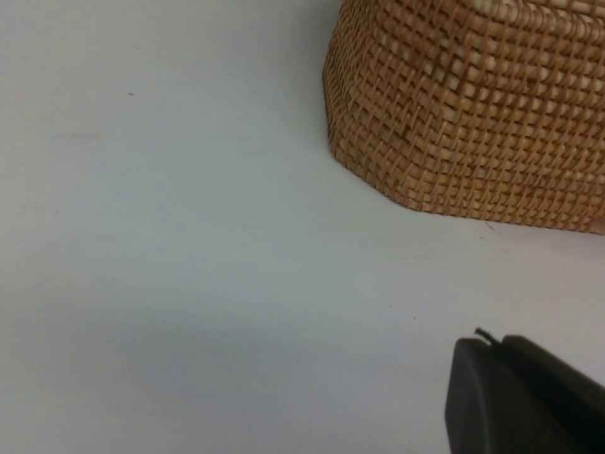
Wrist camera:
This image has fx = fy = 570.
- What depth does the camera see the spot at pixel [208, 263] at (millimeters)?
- Roughly 261 mm from the viewpoint.
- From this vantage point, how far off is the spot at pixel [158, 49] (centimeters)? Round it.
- I'd say 38 cm.
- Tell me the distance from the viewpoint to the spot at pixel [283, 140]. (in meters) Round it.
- The depth is 0.34 m.
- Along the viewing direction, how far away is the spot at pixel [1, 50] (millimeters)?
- About 335 mm.
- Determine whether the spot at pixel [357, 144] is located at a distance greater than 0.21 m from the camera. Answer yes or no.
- yes
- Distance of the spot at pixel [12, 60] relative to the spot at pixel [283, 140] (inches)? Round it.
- About 7 in apart.
